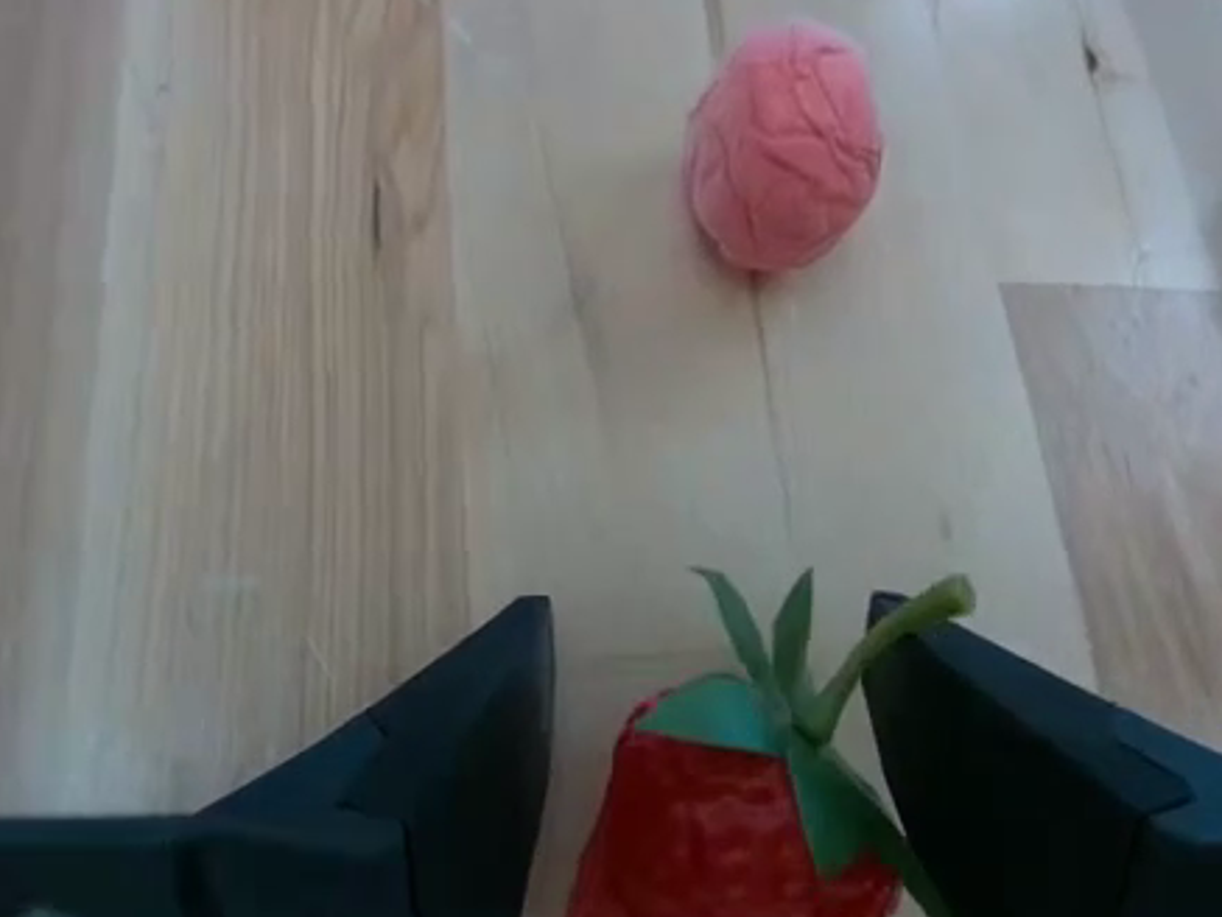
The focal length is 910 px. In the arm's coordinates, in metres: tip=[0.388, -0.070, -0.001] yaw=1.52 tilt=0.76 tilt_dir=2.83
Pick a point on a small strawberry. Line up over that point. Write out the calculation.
Small strawberry: pixel (745, 859)
Going straight down, the gripper lands at: (689, 649)
Offset right in the image ~ -0.003 m
Offset up in the image ~ -0.024 m
Image right, in the arm's axes = (cos(yaw), sin(yaw)) = (cos(1.52), sin(1.52)) = (0.051, 0.999)
Image up, in the arm's axes = (-sin(yaw), cos(yaw)) = (-0.999, 0.051)
Move = offset right * image right + offset up * image up = -0.003 * (0.051, 0.999) + (-0.024) * (-0.999, 0.051) = (0.024, -0.004) m
New position = tip + move = (0.388, -0.070) + (0.024, -0.004) = (0.412, -0.074) m
Length of the move = sqrt(0.024**2 + (-0.004)**2) = 0.024 m
Lined up before moving (within 0.02 m)? 0.024 >= 0.02, so no
